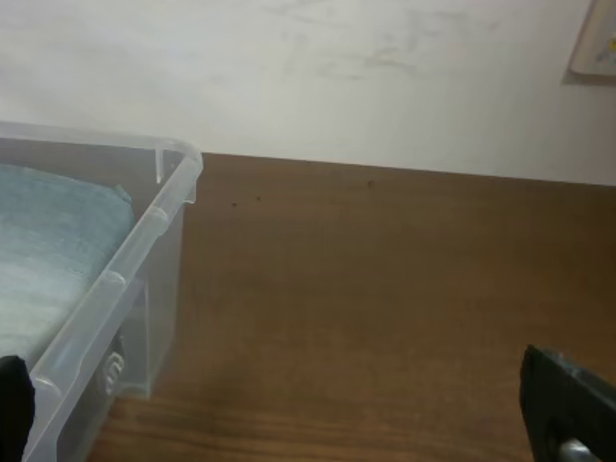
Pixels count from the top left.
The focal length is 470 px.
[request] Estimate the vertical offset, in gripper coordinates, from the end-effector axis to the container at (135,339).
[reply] down: 0.11 metres
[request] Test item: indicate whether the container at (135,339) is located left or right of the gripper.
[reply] left
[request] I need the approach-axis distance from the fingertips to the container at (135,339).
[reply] 0.14 metres
